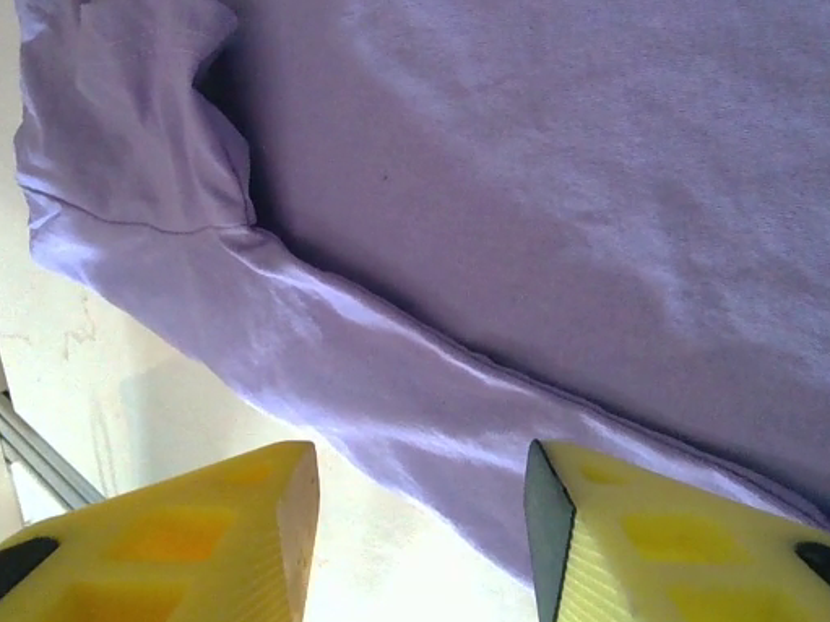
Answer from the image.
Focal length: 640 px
Prompt: The lavender cloth at 741,218 — left of the gripper or not? Yes or no?
Response: No.

Prompt: What's the approach distance from the fingertips to the lavender cloth at 741,218?
Response: 5.7cm.

Prompt: From the hand camera, give the lavender cloth at 741,218's vertical offset from the gripper centerline.
Response: Up: 1.5cm.

